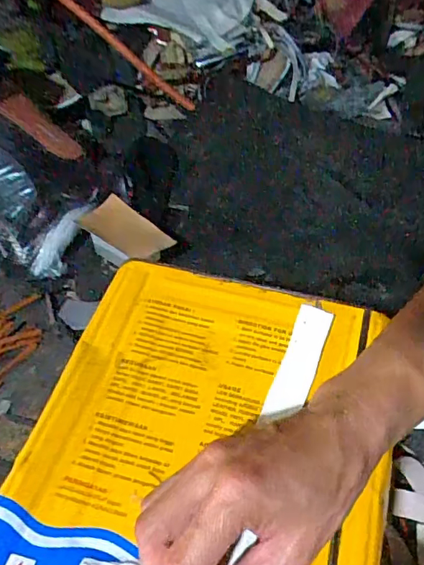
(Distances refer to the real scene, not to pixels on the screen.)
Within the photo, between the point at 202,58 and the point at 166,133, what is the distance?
0.20m

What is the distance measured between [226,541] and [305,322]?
7.00 inches

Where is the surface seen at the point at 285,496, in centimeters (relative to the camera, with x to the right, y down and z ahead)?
(3.5, 10.3, 22.5)

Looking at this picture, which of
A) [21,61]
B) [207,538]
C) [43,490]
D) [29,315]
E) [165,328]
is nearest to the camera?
[207,538]

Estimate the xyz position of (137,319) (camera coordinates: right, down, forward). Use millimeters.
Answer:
(-57, 29, 372)

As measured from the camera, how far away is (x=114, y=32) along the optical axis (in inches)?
41.98

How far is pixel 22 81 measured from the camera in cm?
97.1

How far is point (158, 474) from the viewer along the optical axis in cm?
29.9

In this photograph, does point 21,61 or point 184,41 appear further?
point 184,41

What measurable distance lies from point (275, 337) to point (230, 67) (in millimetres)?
911

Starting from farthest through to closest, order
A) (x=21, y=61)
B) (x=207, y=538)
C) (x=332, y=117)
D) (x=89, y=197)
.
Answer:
(x=332, y=117), (x=21, y=61), (x=89, y=197), (x=207, y=538)

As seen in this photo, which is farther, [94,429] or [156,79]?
[156,79]

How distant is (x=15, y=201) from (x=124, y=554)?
0.67 metres

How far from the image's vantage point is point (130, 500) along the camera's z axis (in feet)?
0.94

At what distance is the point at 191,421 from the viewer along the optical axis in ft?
1.06

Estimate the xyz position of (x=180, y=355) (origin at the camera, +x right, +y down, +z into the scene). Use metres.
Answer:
(-0.023, 0.054, 0.355)

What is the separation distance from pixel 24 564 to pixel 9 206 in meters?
0.65

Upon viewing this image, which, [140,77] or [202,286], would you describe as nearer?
[202,286]

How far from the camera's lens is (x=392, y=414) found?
0.27 meters

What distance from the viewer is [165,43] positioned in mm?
1142

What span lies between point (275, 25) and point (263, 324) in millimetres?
1017

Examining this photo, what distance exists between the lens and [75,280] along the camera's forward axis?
30.86 inches

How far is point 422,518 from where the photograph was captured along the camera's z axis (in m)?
0.46
